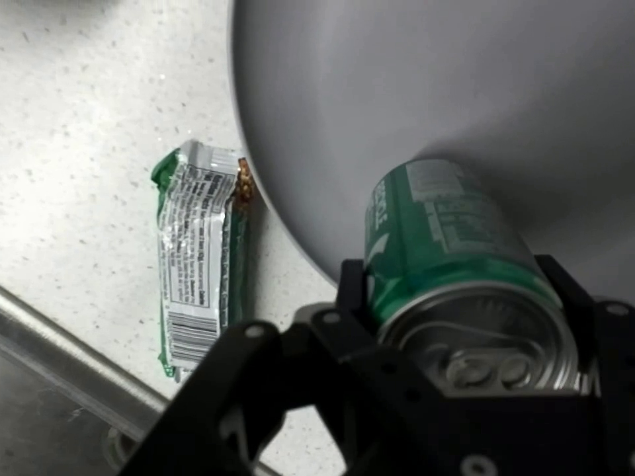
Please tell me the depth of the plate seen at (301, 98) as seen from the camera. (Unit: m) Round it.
0.21 meters

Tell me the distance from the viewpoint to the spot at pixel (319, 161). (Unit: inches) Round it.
9 inches

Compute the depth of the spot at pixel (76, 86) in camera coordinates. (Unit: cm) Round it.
23 centimeters

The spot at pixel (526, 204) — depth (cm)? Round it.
22 centimeters

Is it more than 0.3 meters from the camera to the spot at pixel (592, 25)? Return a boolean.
false

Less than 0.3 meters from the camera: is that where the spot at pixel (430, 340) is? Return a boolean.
true

